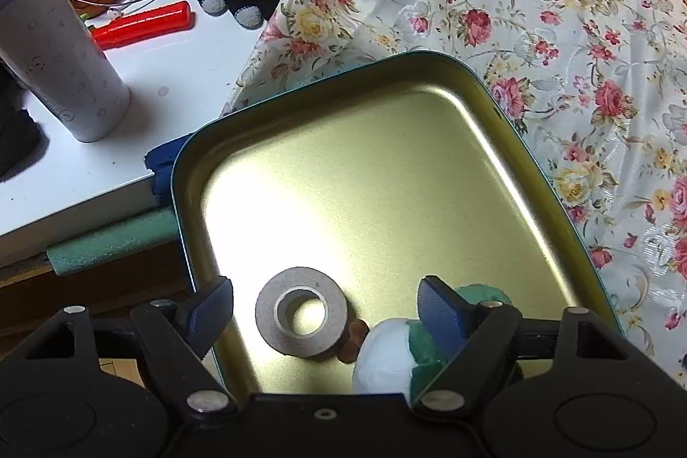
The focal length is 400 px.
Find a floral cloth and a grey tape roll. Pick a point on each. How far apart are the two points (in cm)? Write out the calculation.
Floral cloth: pixel (595, 2), depth: about 20.5 cm
Grey tape roll: pixel (298, 282), depth: about 19.8 cm
Offset in the image plane: about 26.4 cm
Depth offset = 20.5 - 19.8 = 0.7 cm
Distance = sqrt(offset in the image plane^2 + depth offset^2) = sqrt(26.4^2 + 0.7^2) = 26.4 cm
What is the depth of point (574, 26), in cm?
20.1
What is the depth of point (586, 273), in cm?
18.4
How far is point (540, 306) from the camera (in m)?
0.198
